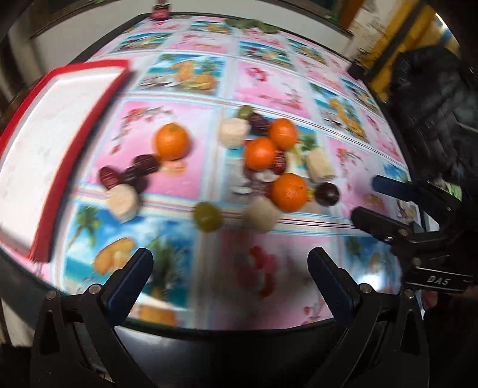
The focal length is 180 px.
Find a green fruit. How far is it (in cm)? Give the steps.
Location: (208, 217)
Endpoints: (202, 201), (212, 231)
Span in the image = sqrt((212 - 202)^2 + (231 - 201)^2) = 32 px
Actual span: about 2.7 cm
Distance from the camera = focal length * actual span / span in the image = 180 * 2.7 / 32 = 15.2 cm
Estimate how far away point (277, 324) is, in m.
0.136
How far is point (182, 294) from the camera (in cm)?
13.3
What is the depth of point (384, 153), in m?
0.271
